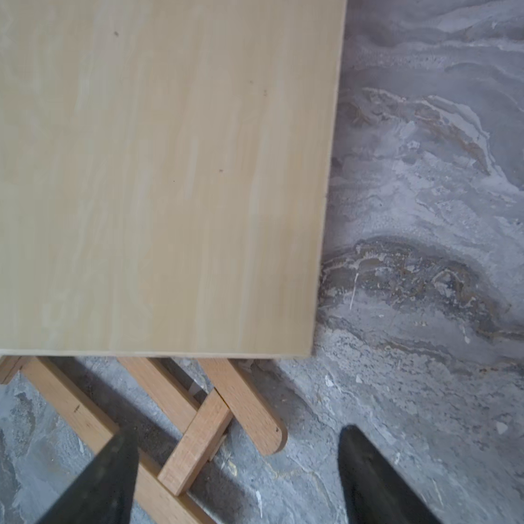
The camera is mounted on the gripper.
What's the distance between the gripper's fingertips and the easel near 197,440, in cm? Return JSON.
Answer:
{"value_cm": 12.3}
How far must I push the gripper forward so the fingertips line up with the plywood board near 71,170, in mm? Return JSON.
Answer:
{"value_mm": 101}
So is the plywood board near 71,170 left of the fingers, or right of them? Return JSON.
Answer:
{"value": "left"}
